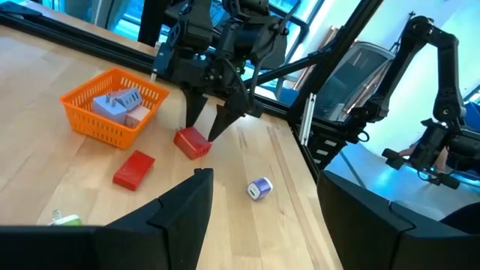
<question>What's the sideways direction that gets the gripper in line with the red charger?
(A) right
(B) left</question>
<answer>B</answer>
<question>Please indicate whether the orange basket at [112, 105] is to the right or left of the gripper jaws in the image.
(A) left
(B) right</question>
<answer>A</answer>
